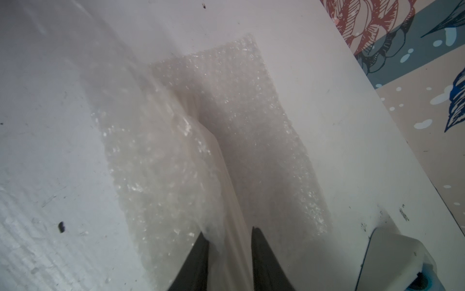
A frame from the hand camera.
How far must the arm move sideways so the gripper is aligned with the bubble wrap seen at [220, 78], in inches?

0.6 in left.

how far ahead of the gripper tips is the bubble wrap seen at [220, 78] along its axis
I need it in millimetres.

148 mm.

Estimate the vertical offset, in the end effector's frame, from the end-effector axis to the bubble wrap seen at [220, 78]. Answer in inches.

2.6 in up.

